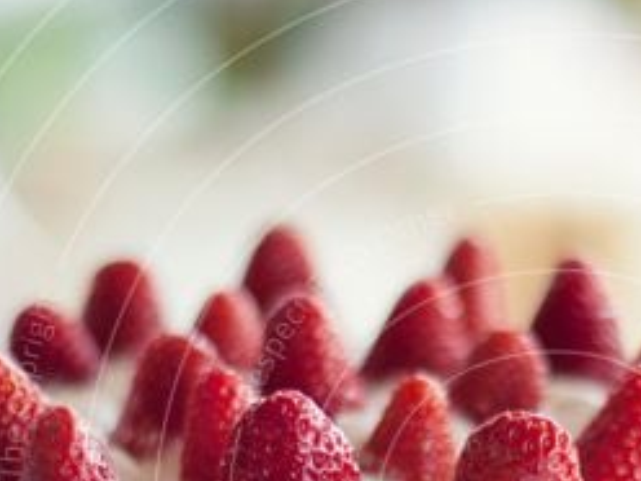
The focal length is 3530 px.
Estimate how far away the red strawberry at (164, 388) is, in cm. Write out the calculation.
Endpoints: (194, 333), (136, 459)
Actual size ≈ 3.1 cm
Apparent size = √((194 - 136)² + (459 - 333)²) = 139 px
Distance from the camera = focal length · actual size / apparent size = 3530 · 3.1 / 139 = 78.7 cm
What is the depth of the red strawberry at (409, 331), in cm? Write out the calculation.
Endpoints: (436, 277), (436, 378)
Actual size ≈ 2.4 cm
Apparent size = 378 - 277 = 101 px
Distance from the camera = focal length · actual size / apparent size = 3530 · 2.4 / 101 = 83.9 cm
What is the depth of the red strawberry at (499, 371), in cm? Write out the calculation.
Endpoints: (497, 328), (497, 416)
Actual size ≈ 2.0 cm
Apparent size = 416 - 328 = 88 px
Distance from the camera = focal length · actual size / apparent size = 3530 · 2.0 / 88 = 80.2 cm
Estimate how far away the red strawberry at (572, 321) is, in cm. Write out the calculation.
Endpoints: (561, 261), (610, 384)
Actual size ≈ 3.2 cm
Apparent size = √((610 - 561)² + (384 - 261)²) = 132 px
Distance from the camera = focal length · actual size / apparent size = 3530 · 3.2 / 132 = 85.6 cm
